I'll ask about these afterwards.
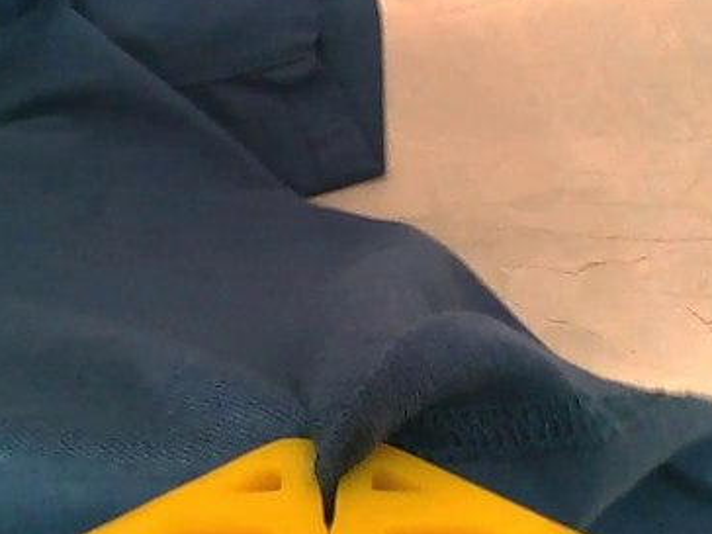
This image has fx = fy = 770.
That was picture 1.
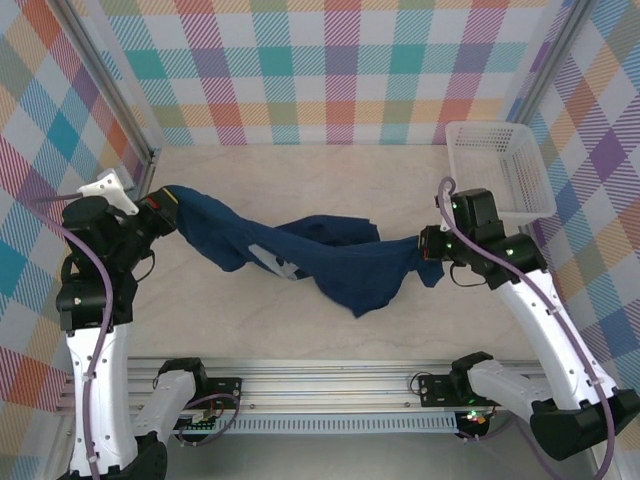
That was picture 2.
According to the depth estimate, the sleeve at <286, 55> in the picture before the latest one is 36 cm from the camera.
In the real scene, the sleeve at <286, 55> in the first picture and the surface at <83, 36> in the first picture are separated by 10 cm, point to point.
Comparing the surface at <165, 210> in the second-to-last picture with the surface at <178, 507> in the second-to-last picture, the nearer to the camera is the surface at <178, 507> in the second-to-last picture.
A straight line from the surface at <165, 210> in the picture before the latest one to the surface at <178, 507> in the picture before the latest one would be 26 cm long.
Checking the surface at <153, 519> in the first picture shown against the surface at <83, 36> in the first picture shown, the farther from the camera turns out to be the surface at <83, 36> in the first picture shown.
